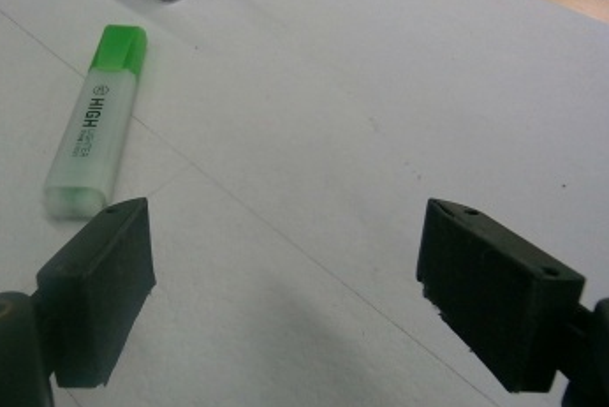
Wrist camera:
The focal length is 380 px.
[request] gripper aperture needed for the green-capped highlighter, in cm? A rough figure will do.
[reply] About 2cm.
[request] Depth reading at the green-capped highlighter, in cm? A rough figure will do.
[reply] It's roughly 15cm from the lens.
